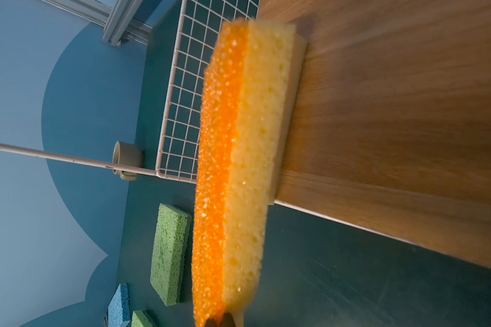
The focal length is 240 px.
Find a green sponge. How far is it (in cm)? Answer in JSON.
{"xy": [174, 221], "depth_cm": 31.9}
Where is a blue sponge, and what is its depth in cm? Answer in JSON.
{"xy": [119, 307], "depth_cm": 52.3}
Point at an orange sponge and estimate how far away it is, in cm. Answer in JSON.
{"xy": [252, 73], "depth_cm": 8.7}
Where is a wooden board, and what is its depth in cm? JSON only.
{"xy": [423, 150], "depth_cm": 11.4}
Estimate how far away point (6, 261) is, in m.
0.58
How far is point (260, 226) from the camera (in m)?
0.09
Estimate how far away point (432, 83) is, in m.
0.11
